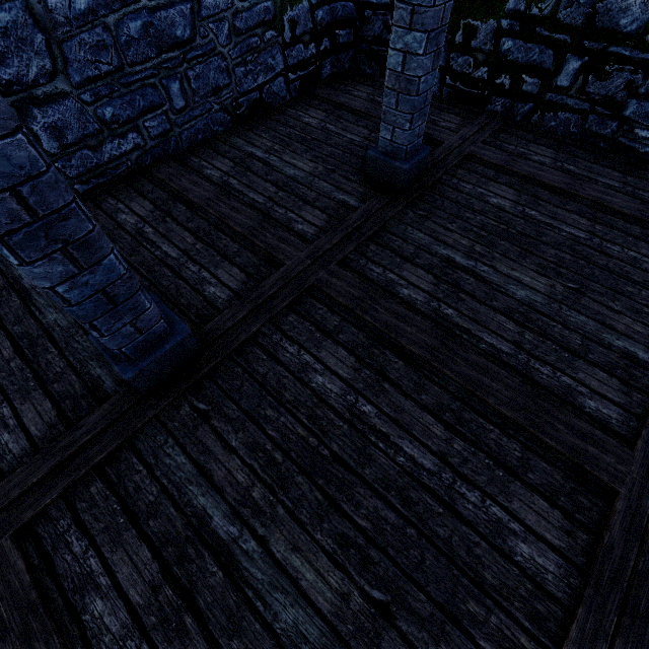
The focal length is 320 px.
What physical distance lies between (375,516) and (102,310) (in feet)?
6.68

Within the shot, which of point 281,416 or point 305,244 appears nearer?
point 281,416

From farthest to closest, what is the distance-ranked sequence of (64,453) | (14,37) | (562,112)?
1. (562,112)
2. (14,37)
3. (64,453)

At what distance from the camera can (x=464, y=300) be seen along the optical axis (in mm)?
2949

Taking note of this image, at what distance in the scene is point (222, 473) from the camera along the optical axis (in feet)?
7.13

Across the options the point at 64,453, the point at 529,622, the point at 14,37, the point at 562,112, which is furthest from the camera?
the point at 562,112

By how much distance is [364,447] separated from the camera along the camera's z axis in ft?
7.38

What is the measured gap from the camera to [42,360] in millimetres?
2654

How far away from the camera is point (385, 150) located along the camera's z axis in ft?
11.8

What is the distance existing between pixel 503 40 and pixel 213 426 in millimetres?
5875

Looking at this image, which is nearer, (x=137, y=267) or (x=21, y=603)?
(x=21, y=603)

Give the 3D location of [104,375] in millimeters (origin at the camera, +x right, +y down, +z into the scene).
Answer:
(-1738, 405, 2568)

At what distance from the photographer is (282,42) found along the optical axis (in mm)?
4676

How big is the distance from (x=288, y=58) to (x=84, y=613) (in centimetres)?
644

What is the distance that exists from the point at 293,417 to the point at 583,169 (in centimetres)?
467

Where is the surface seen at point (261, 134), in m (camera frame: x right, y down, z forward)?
(-0.91, -2.74, 4.67)

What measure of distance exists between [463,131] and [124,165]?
178 inches

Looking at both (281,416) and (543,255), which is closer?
(281,416)

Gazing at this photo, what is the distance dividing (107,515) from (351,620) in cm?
159

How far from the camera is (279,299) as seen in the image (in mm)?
2949

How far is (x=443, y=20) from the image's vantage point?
272cm

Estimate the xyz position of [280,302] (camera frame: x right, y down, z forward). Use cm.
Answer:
(-40, -20, 293)

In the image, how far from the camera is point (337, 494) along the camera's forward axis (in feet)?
6.86
